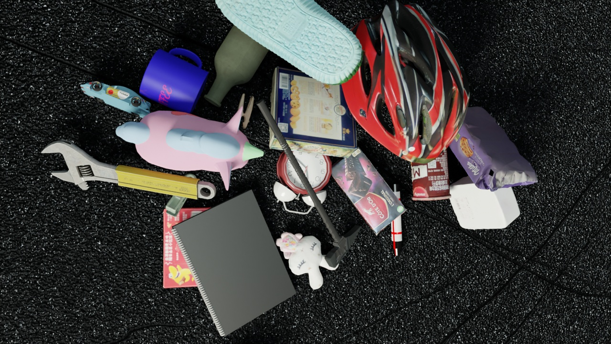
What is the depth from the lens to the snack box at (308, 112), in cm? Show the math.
Edges: (302, 72), (302, 151)
Physical span across the view ~ 13.6 cm
Span in pixels = 151 - 72 = 79 px
Focal length ~ 440 px
Distance from the camera = focal length * physical span / span in pixels = 440 * 13.6 / 79 = 75.7 cm
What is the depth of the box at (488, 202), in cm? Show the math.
Edges: (450, 203), (517, 203)
Physical span across the view ~ 12.9 cm
Span in pixels = 517 - 450 = 67 px
Distance from the camera = focal length * physical span / span in pixels = 440 * 12.9 / 67 = 84.7 cm
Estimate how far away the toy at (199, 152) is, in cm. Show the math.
Edges: (115, 129), (263, 153)
Physical span across the view ~ 23.0 cm
Span in pixels = sqrt((263 - 115)**2 + (153 - 129)**2) = 150 px
Distance from the camera = focal length * physical span / span in pixels = 440 * 23.0 / 150 = 67.5 cm
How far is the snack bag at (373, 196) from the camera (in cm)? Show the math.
Edges: (342, 158), (391, 222)
Physical span across the view ~ 14.8 cm
Span in pixels = sqrt((391 - 342)**2 + (222 - 158)**2) = 81 px
Distance from the camera = focal length * physical span / span in pixels = 440 * 14.8 / 81 = 80.4 cm
